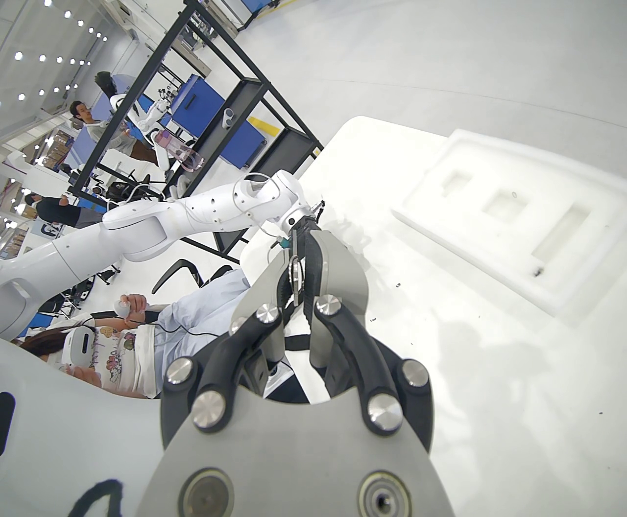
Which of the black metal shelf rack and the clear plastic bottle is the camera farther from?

black metal shelf rack

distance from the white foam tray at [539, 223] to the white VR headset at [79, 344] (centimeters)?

113.3

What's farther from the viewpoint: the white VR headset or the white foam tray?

white VR headset

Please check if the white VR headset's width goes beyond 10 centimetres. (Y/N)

N

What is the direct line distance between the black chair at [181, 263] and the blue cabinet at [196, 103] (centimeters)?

149.1

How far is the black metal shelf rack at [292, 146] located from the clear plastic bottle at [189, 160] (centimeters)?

52.6

